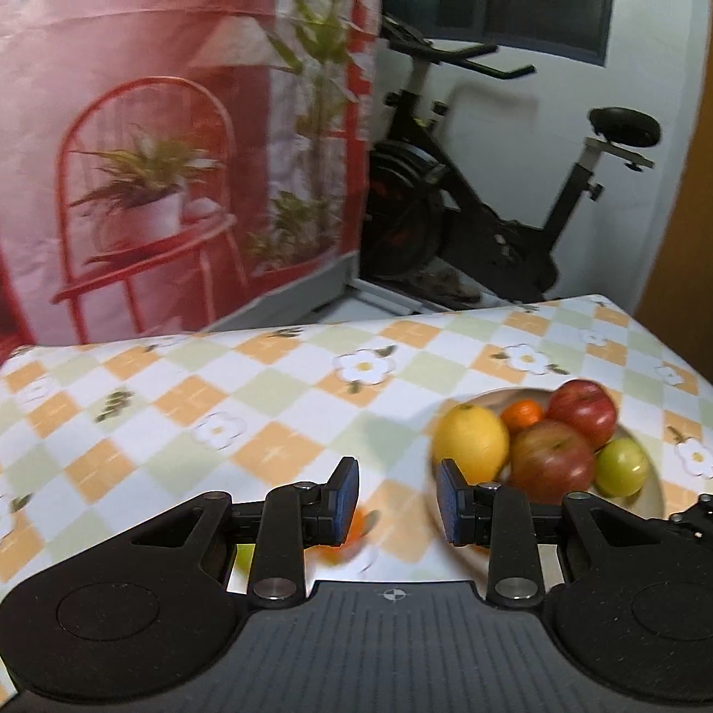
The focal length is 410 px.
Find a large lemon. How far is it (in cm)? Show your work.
Pixel: (472, 436)
Endpoints: (437, 427), (506, 459)
Span in the image = √((506 − 437)² + (459 − 427)²) = 76 px
Actual span ≈ 5.2 cm
Depth = focal length × actual span / span in the image = 410 × 5.2 / 76 = 28.1 cm
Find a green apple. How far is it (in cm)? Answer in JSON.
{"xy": [621, 464], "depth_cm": 27.1}
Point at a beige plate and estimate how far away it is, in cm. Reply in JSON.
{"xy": [645, 503], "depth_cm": 27.0}
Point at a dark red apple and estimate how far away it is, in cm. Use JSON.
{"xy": [582, 405], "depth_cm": 29.0}
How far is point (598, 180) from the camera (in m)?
1.13
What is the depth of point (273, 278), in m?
1.04
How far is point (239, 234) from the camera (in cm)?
88.1
